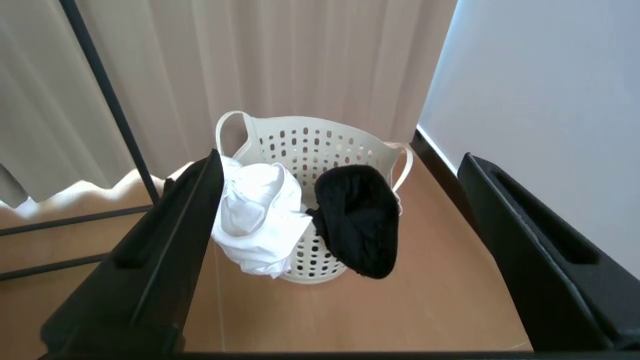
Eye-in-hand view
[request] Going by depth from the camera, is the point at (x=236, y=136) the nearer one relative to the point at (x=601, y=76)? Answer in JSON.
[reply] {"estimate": false}
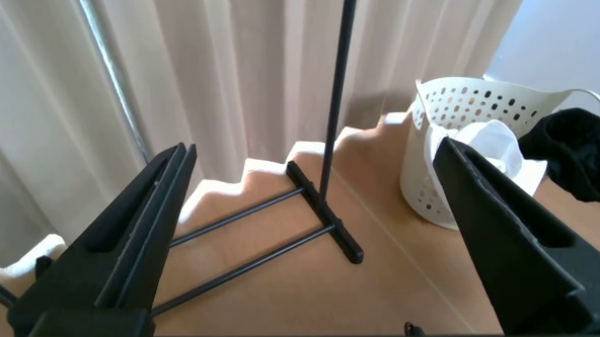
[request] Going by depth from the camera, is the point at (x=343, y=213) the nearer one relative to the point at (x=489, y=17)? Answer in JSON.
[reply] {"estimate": true}
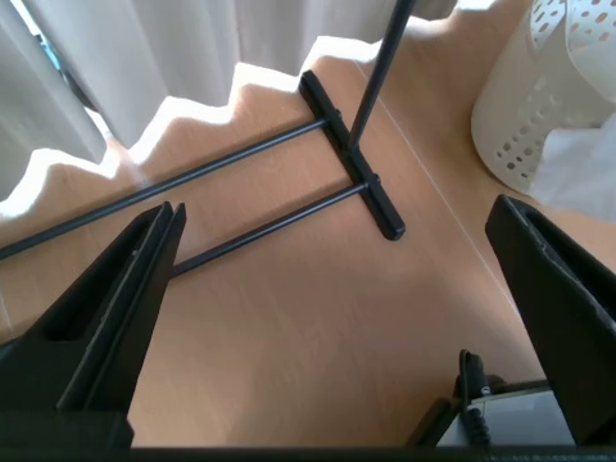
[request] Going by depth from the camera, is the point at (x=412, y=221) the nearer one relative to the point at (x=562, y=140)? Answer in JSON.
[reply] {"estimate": false}
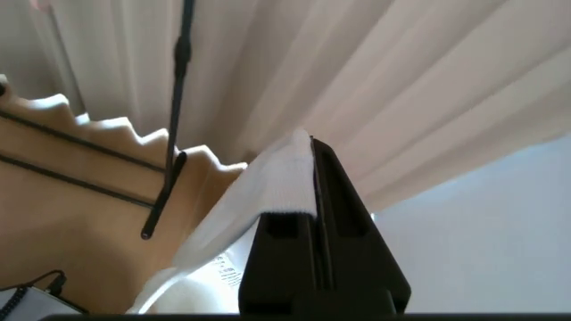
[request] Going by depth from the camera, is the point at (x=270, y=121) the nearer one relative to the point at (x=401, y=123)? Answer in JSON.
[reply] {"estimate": false}
